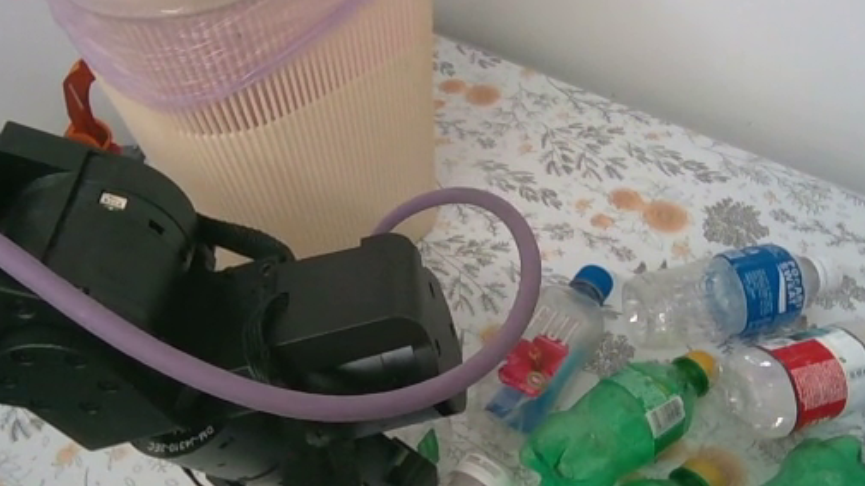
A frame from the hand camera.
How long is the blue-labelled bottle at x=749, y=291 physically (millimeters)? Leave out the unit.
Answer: 177
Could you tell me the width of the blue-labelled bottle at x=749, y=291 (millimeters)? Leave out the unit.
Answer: 62
